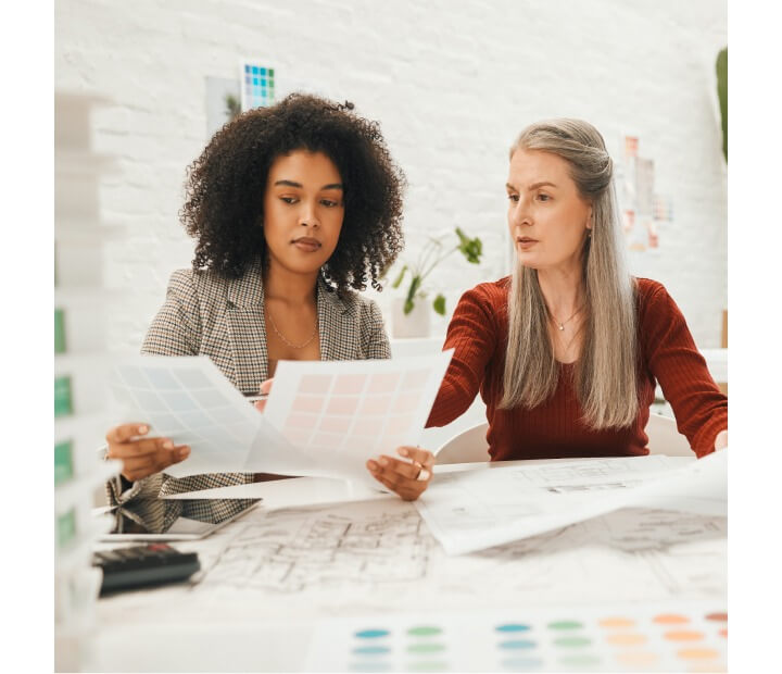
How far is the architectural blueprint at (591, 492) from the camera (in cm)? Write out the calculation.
Edges: (420, 516), (727, 478)
Actual span ≈ 32.3 cm
Span in pixels = √((727 − 420)² + (516 − 478)²) = 309 px
Focal length ≈ 730 px
Distance from the camera = focal length × actual span ÷ span in pixels = 730 × 32.3 ÷ 309 = 76.3 cm
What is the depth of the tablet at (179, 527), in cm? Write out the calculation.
Edges: (101, 536), (257, 508)
Actual span ≈ 15.4 cm
Span in pixels = √((257 − 101)² + (536 − 508)²) = 158 px
Distance from the camera = focal length × actual span ÷ span in pixels = 730 × 15.4 ÷ 158 = 71.2 cm
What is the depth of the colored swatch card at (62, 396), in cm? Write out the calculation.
Edges: (64, 376), (64, 416)
Actual span ≈ 2.1 cm
Span in pixels = 416 − 376 = 40 px
Distance from the camera = focal length × actual span ÷ span in pixels = 730 × 2.1 ÷ 40 = 38.3 cm
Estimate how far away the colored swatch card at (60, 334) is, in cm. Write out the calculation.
Edges: (60, 308), (60, 354)
Actual span ≈ 2.4 cm
Span in pixels = 354 − 308 = 46 px
Distance from the camera = focal length × actual span ÷ span in pixels = 730 × 2.4 ÷ 46 = 38.1 cm
